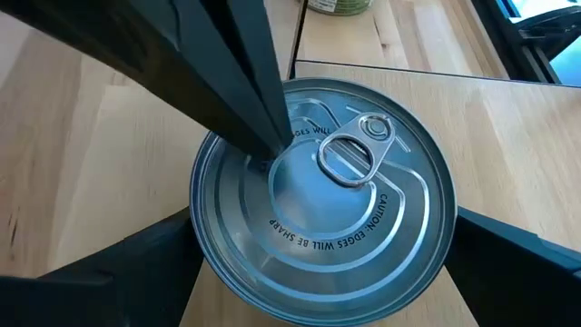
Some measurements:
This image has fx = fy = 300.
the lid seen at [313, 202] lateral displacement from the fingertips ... Left by 0.5 centimeters.
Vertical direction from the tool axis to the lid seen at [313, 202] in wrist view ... Up.
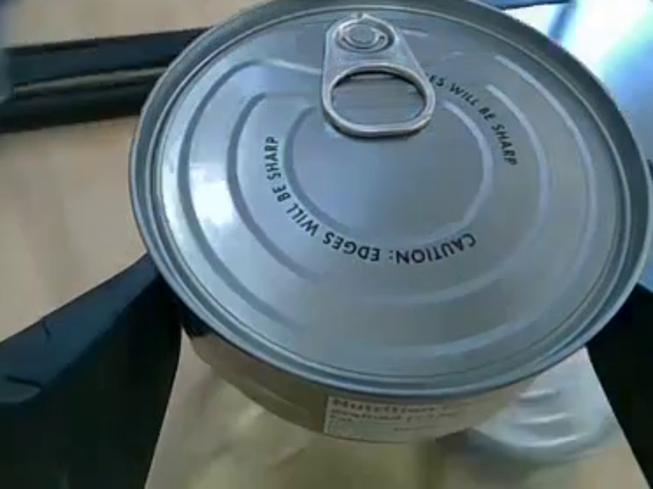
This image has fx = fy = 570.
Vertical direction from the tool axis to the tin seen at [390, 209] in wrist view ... Up.
